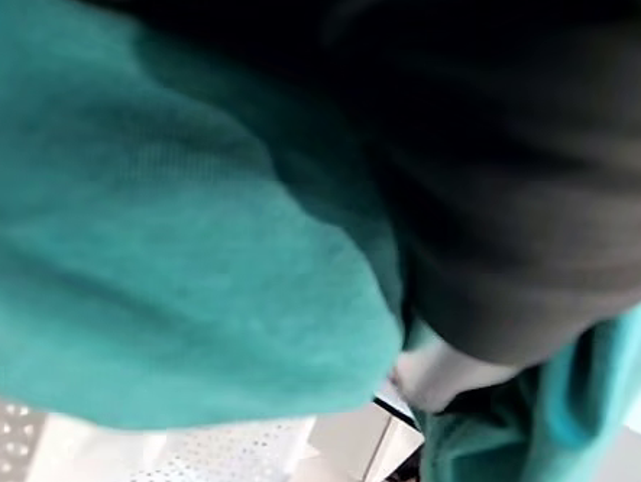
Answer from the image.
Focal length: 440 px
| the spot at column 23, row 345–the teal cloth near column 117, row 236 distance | 1.1in |
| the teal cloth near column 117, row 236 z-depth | 3.1in |
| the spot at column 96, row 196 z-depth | 3.3in |
